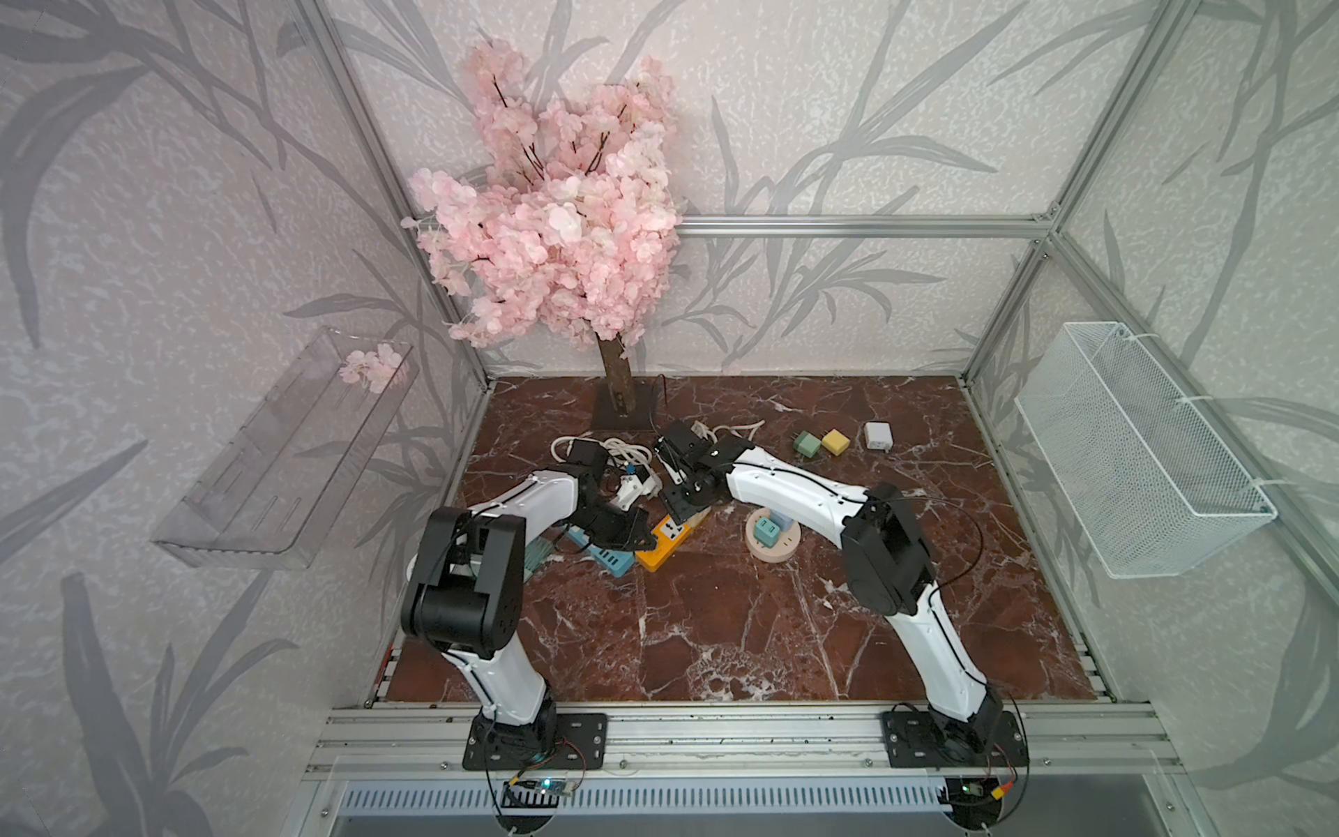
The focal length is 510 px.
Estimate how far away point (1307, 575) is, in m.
0.553
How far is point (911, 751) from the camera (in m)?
0.738
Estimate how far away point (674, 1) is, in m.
0.732
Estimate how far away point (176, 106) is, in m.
0.552
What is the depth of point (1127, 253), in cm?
82.6
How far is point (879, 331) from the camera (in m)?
1.189
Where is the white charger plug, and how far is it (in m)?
(877, 436), 1.093 m
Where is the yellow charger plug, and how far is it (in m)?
(833, 440), 1.093 m
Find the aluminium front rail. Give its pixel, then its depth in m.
(1063, 737), 0.765 m
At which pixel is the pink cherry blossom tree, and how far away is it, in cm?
(563, 221), 59.6 cm
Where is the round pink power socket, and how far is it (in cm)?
(768, 542), 90.6 cm
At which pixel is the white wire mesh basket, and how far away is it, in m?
(1154, 500), 0.629 m
